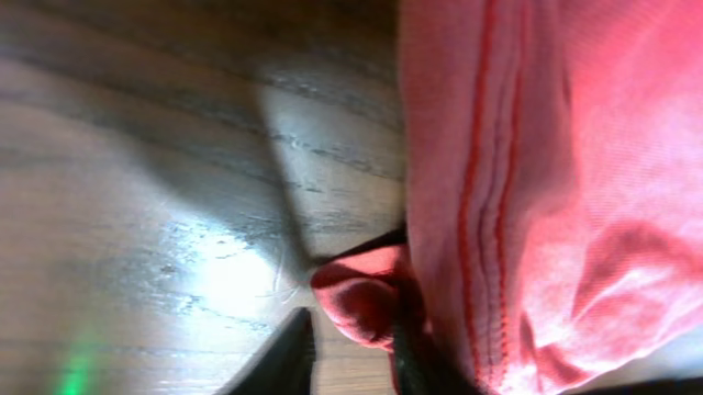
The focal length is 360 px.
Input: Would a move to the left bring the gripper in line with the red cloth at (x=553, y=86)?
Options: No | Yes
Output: No
